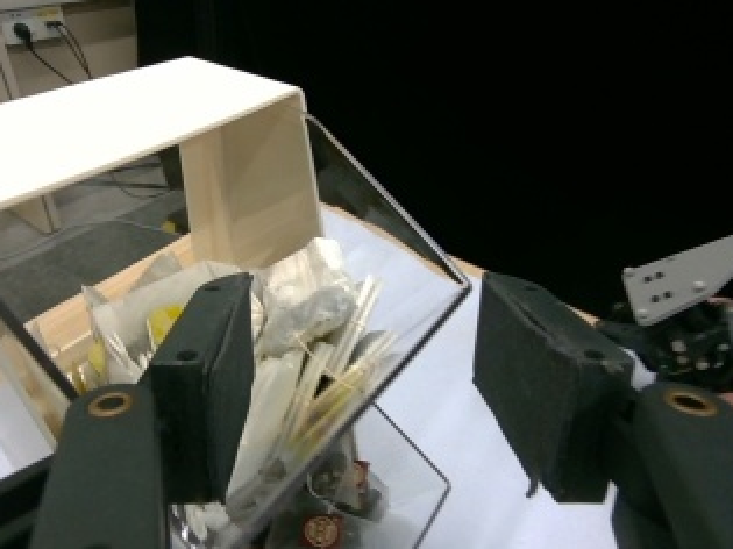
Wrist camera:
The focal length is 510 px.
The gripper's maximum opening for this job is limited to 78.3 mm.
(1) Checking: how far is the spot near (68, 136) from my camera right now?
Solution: 14.5 centimetres
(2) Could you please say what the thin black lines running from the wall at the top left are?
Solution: Electrical cables
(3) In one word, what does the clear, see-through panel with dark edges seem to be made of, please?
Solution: Plastic
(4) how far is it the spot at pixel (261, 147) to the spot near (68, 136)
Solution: 8.6 centimetres
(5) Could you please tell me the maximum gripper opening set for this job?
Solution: The maximum gripper opening is set to 78.3 mm.
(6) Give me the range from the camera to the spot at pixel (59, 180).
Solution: 12.5 centimetres
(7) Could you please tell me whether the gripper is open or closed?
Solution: The gripper is open.
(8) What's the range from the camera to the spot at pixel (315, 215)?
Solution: 21.9 centimetres
